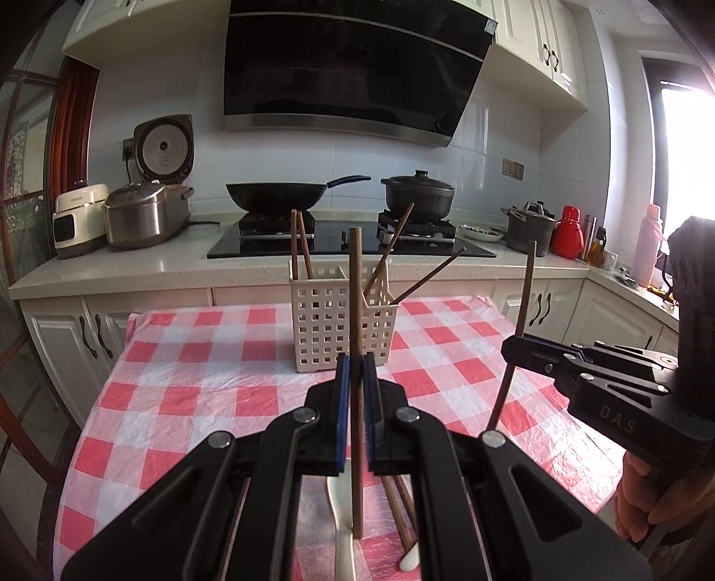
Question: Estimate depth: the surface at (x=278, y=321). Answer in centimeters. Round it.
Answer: Maybe 52 cm.

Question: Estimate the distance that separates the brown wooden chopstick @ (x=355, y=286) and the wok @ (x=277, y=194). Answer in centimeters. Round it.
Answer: That's roughly 63 cm.

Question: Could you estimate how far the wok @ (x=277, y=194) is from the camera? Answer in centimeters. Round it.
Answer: Roughly 66 cm.

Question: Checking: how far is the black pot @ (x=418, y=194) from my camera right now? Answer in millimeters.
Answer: That's 784 mm.

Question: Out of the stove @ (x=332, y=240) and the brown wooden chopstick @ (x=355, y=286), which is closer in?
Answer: The brown wooden chopstick sits closer.

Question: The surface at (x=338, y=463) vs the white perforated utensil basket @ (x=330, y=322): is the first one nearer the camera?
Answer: yes

